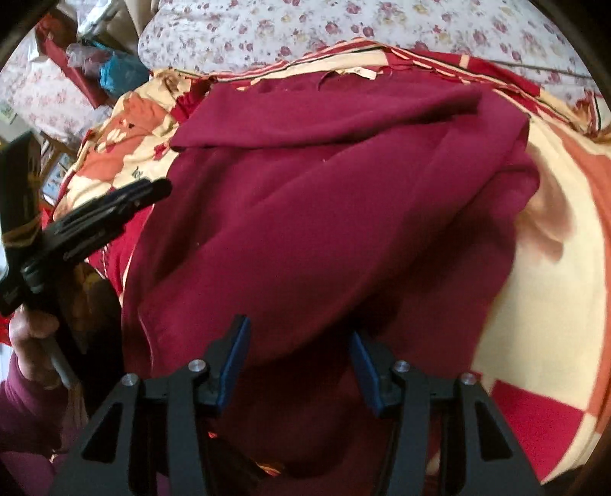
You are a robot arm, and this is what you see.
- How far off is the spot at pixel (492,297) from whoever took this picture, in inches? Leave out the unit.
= 3.5
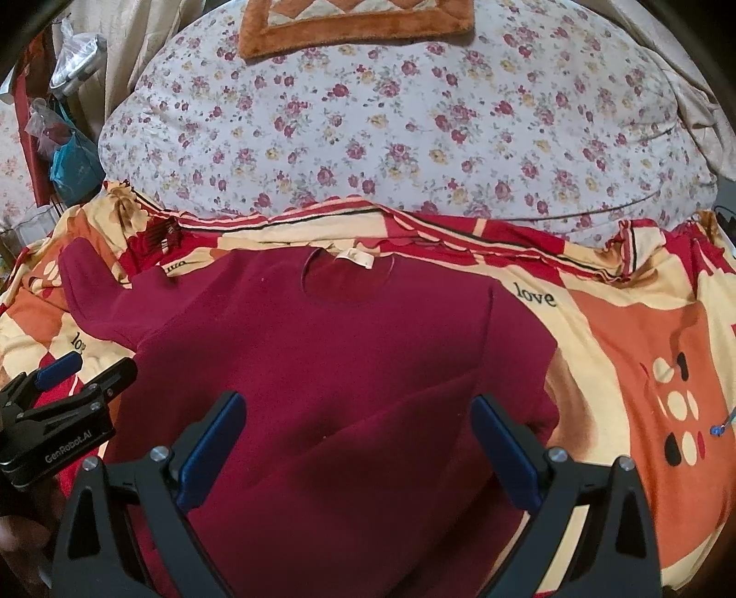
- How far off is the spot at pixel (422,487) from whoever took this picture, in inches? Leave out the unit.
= 5.3
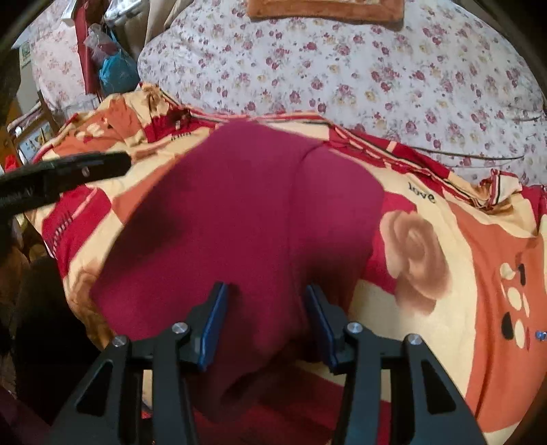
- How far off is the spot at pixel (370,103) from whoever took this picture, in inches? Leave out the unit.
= 12.7
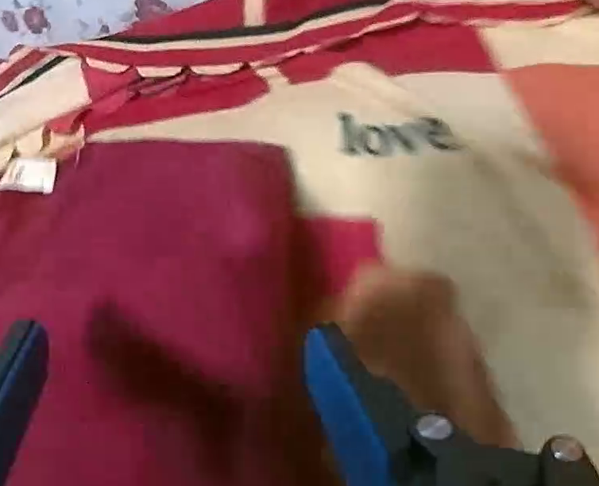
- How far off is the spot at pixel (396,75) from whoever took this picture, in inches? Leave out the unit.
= 9.1
